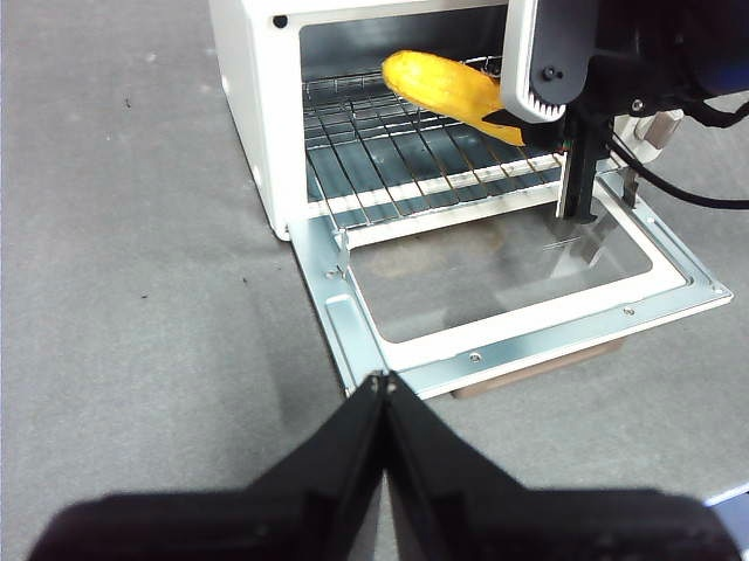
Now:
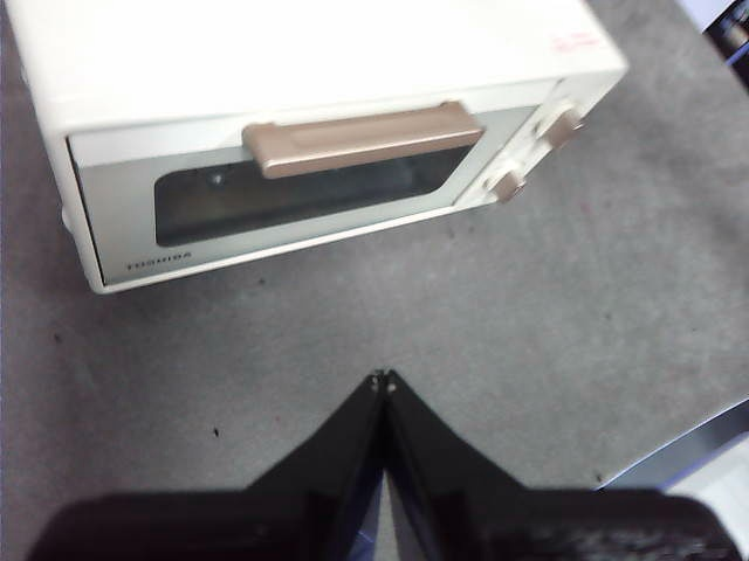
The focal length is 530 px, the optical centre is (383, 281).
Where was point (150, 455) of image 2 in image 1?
[322, 375]
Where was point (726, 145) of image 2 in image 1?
out of view
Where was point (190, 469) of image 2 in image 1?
hidden
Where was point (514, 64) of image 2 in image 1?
out of view
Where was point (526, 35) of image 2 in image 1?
out of view
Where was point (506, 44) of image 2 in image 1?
out of view
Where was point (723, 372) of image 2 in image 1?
out of view
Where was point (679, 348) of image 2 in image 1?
out of view
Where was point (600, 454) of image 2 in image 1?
out of view
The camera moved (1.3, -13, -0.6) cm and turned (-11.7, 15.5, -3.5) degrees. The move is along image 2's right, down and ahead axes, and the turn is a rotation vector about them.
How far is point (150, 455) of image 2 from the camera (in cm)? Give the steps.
Same point in image 1: (322, 375)
Lens distortion: small
Corrected for the turn = (322, 375) rotated by (11.7, -15.5, 3.5) degrees = (167, 259)
Disparity in y = 259 - 455 = -196 px
Pixels from centre = 259 - 281 = -22 px
Depth = (focal length · move down - pixels from centre · move ahead) / disparity = (530 · (-13) - (-22) · (-0.6)) / (-196) = (-6890 - 13.2) / (-196) = -6903.2 / (-196) = 35.2 cm
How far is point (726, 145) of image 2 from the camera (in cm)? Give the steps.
Same point in image 1: out of view, so can't triangulate
Depth ≈ 75.7 cm
